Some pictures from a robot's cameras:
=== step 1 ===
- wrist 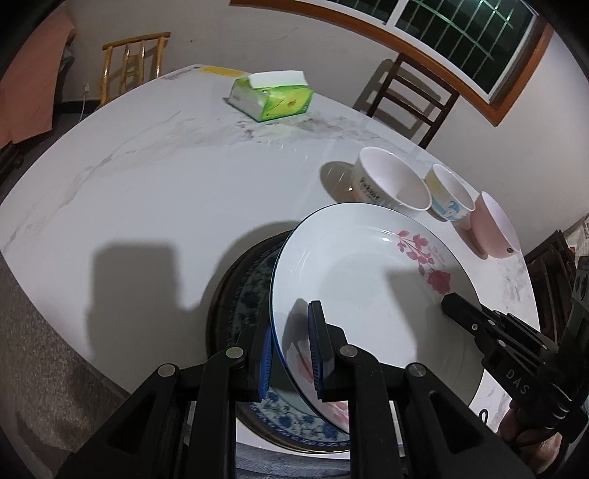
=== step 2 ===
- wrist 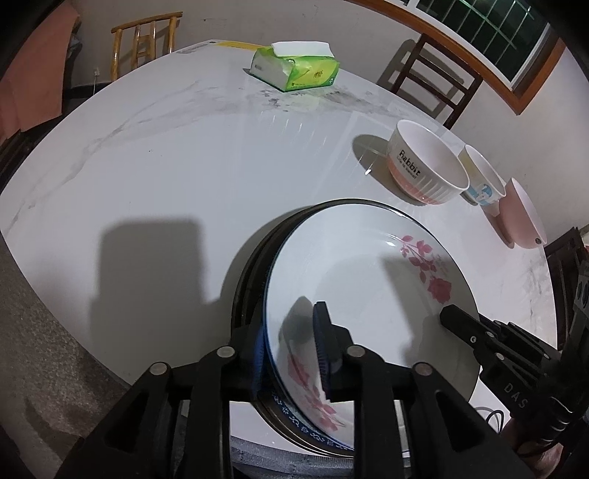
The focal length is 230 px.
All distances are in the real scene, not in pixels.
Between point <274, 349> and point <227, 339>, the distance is two inches.
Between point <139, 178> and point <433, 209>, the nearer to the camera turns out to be point <139, 178>.
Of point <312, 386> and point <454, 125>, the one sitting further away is point <454, 125>.
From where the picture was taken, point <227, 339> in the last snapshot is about five inches away.
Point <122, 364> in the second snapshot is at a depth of four inches.
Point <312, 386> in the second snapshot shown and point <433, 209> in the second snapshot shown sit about ten inches from each other.
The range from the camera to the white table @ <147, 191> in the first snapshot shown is eight inches.
